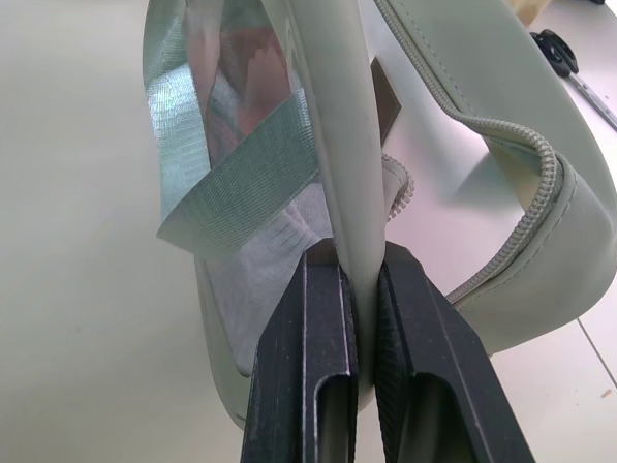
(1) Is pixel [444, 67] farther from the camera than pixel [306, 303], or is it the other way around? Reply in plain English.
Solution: Pixel [444, 67] is the farther one.
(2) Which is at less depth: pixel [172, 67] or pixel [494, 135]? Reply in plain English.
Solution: Pixel [494, 135] is closest.
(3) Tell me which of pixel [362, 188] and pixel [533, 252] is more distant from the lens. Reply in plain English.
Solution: Pixel [533, 252] lies farther out.
